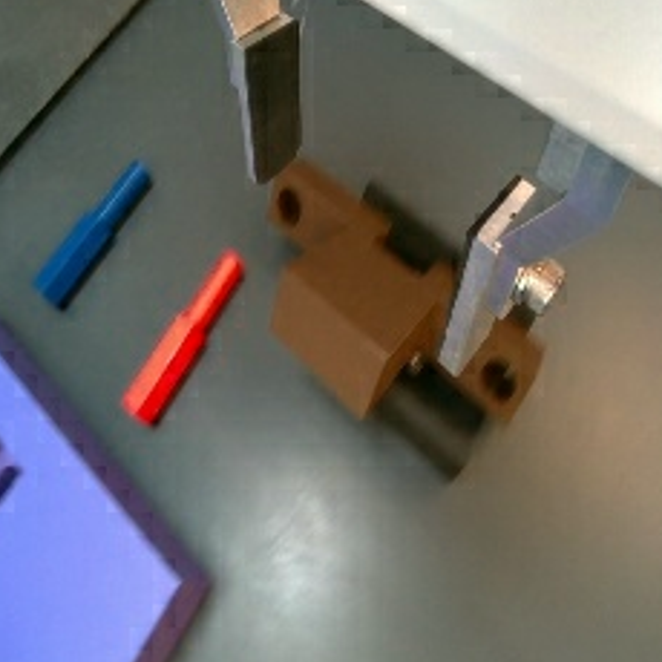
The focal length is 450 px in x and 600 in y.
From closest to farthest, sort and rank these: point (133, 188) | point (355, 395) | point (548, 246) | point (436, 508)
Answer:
point (548, 246), point (355, 395), point (436, 508), point (133, 188)

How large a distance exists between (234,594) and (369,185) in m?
0.206

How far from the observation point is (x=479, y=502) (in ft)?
0.874

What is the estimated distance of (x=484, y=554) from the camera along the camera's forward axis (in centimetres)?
25.8

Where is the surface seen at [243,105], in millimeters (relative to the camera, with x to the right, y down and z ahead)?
(-28, -55, 145)

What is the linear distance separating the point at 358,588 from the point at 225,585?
0.256 ft

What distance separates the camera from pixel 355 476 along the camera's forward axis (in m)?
0.277

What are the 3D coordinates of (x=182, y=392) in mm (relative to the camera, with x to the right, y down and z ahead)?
(-99, 31, 301)

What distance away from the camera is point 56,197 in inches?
14.01

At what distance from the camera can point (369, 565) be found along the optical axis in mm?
261

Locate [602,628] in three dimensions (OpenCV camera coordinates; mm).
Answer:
(148, 121, 243)

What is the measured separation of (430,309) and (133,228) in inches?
9.15

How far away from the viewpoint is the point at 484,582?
10.00 inches

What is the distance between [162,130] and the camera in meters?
0.366

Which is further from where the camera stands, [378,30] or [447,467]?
[378,30]

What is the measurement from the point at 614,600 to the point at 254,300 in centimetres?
25.5

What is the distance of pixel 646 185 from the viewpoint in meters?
0.318

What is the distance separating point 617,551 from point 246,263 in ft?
0.879

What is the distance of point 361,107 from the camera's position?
357mm

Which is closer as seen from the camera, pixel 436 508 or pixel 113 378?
pixel 436 508

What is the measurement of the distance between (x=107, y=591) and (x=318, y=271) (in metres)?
0.155

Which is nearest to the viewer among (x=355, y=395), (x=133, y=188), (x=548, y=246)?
(x=548, y=246)

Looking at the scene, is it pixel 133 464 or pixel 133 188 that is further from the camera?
pixel 133 188
